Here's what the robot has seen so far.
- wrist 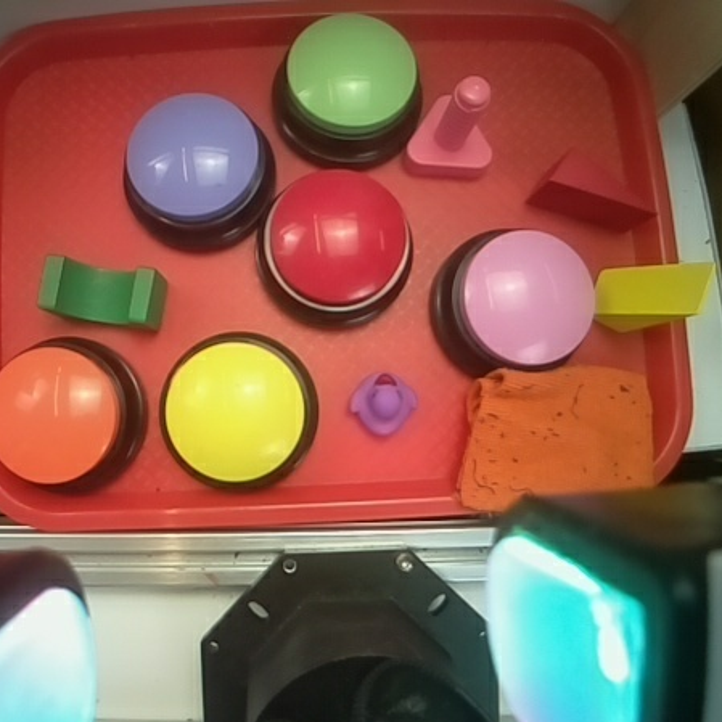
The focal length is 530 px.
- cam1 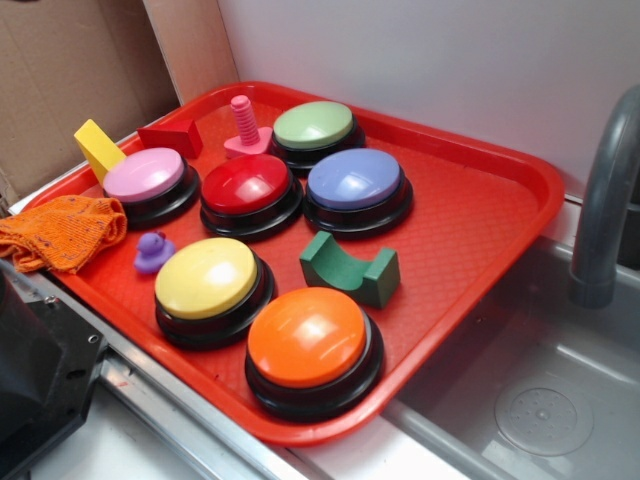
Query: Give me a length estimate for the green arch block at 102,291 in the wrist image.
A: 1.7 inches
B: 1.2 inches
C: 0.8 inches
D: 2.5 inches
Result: D: 2.5 inches
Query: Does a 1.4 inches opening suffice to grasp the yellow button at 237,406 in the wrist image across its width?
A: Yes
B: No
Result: B: No
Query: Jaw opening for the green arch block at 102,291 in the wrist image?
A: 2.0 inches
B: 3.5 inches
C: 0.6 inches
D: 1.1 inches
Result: D: 1.1 inches
